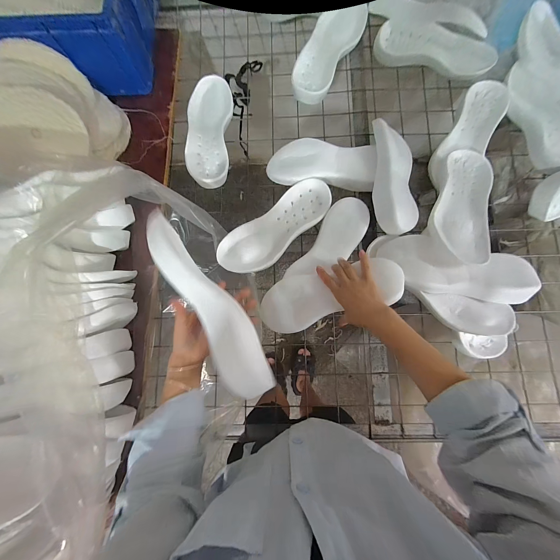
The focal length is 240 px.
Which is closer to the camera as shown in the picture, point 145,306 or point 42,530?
point 42,530

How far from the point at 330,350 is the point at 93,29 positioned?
52.65 inches

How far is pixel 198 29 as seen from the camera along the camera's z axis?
76.9 centimetres

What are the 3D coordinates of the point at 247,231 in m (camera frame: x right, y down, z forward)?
(-0.076, -0.113, 0.564)

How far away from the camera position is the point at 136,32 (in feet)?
1.861

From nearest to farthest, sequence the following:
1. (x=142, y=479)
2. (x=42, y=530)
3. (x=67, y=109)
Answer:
(x=142, y=479)
(x=42, y=530)
(x=67, y=109)

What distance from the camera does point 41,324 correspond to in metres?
0.411

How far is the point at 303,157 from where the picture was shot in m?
0.575

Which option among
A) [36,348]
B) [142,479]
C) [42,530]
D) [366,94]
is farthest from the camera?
[366,94]

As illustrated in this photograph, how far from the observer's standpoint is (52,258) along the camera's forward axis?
0.432 metres

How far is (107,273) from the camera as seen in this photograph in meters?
0.479

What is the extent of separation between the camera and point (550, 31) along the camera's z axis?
566 mm

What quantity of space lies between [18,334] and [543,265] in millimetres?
1509

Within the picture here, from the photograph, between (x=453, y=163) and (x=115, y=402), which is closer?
(x=115, y=402)

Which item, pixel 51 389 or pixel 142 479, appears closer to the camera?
pixel 142 479

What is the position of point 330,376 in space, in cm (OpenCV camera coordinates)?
(26.3, 49.6, 125.3)

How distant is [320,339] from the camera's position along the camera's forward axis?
1.284m

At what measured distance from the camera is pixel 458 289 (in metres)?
0.464

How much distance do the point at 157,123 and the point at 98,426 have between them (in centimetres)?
67.2

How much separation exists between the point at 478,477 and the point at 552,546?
0.066 meters

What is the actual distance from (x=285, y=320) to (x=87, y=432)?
0.375 m

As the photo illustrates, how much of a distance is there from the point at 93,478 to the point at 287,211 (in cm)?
58.6

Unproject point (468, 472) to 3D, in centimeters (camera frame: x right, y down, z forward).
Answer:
(19.4, 19.9, 25.1)
